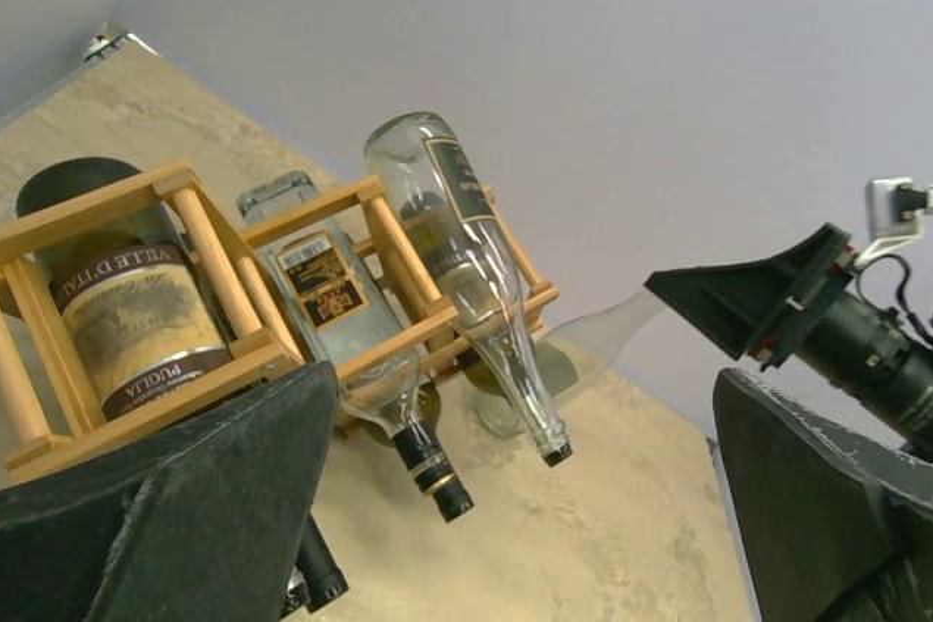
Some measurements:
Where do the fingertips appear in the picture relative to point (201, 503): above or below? above
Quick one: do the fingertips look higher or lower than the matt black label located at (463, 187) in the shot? lower
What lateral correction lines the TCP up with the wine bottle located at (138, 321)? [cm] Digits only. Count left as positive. +22.1
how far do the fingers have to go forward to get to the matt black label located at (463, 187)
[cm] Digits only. 32.2
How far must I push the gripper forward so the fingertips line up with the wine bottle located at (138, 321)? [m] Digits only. 0.128
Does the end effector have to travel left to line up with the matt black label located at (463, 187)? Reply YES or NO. YES
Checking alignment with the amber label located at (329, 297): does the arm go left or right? left
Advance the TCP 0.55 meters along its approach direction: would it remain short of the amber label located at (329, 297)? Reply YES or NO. NO
